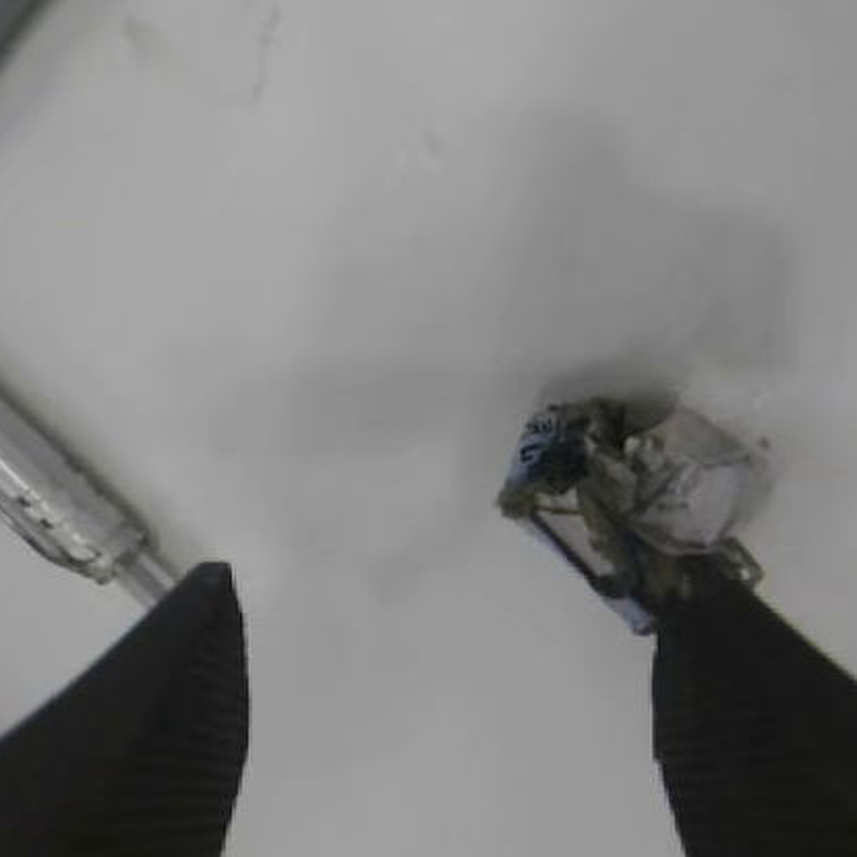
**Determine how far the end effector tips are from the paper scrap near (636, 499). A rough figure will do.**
about 0.03 m

